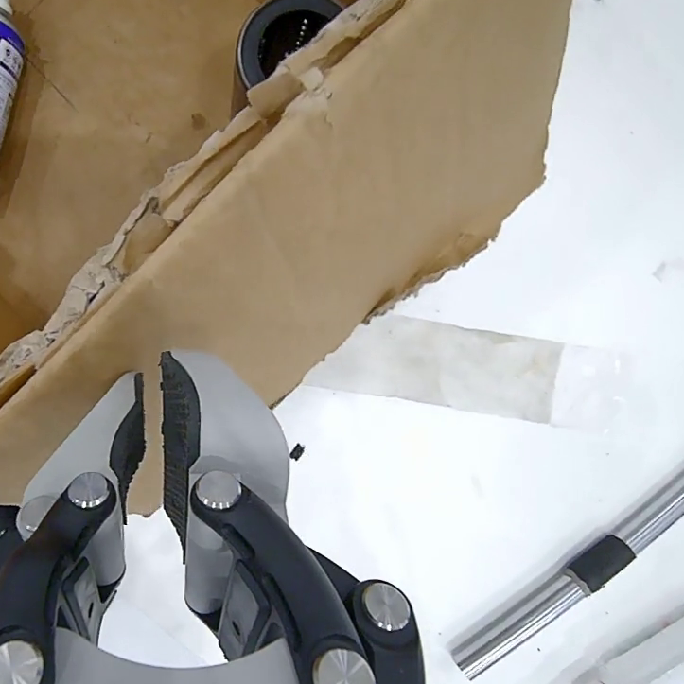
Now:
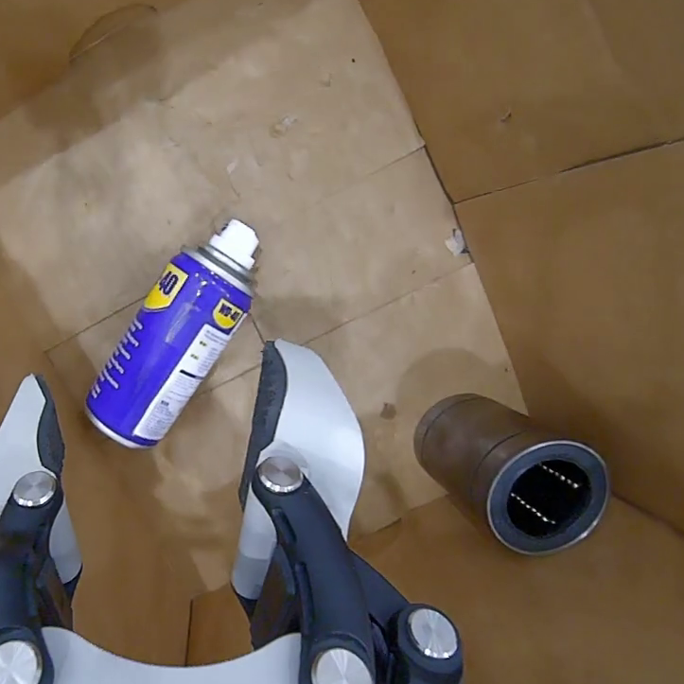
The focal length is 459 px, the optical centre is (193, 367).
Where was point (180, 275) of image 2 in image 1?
out of view
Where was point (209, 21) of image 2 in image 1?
out of view
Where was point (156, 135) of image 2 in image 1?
out of view
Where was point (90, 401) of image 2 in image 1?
out of view
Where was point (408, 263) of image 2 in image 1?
out of view
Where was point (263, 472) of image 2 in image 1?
on the gripper
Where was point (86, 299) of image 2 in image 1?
out of view
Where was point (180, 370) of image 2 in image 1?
out of view
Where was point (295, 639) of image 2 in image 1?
on the gripper
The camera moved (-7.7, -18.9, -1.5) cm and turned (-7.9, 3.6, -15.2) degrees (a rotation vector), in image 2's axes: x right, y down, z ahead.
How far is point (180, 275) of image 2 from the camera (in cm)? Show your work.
Same point in image 1: out of view, so can't triangulate
Depth ≈ 20.0 cm
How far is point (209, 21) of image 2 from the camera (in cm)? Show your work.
Same point in image 1: out of view, so can't triangulate
Depth ≈ 21.0 cm
